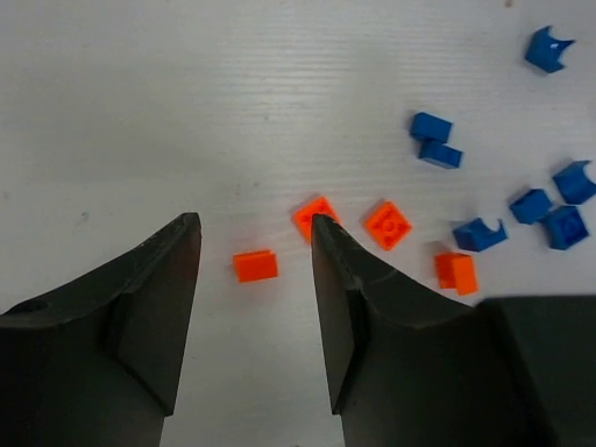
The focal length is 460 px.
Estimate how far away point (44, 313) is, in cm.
7.0
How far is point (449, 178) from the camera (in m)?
0.211
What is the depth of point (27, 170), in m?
0.181
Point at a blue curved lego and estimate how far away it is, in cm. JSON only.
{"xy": [575, 187], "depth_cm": 21.6}
